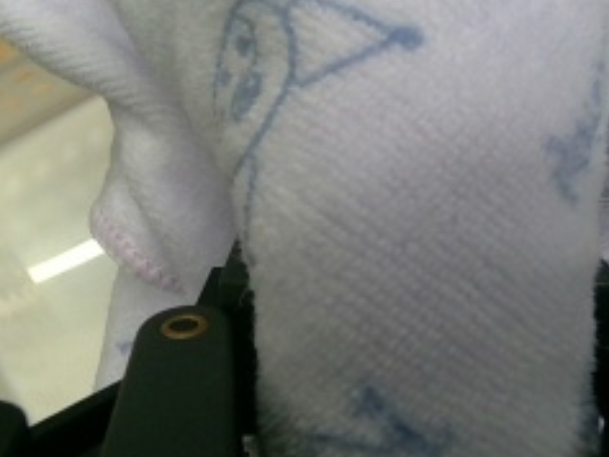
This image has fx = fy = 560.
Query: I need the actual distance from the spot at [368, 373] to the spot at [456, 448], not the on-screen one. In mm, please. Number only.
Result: 14
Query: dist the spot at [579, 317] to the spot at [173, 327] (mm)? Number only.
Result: 54
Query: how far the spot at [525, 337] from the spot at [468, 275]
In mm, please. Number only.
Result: 11
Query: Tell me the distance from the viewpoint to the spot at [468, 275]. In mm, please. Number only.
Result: 64
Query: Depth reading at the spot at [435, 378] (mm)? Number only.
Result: 65
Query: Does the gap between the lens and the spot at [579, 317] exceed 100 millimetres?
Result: No.
